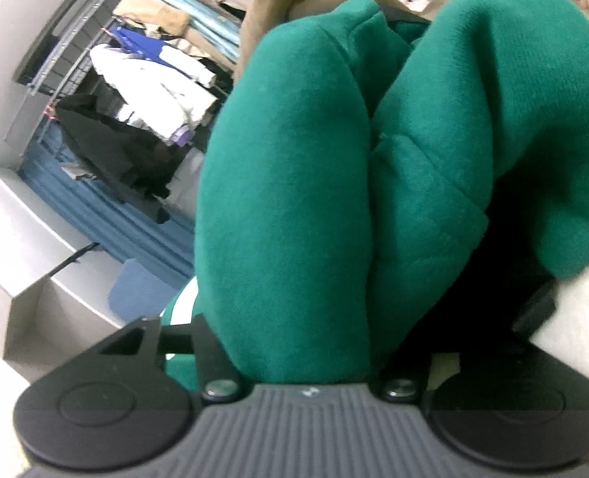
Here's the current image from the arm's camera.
The z-distance from the camera to point <59, 328> is 1.50 meters.
The z-distance from the camera to point <316, 132> is 0.06 meters.
The z-distance from the camera to point <360, 327> is 0.07 meters.
The z-distance from the camera to point <394, 302> is 0.07 meters.
The z-distance from the camera to point <251, 149> is 0.06 meters.
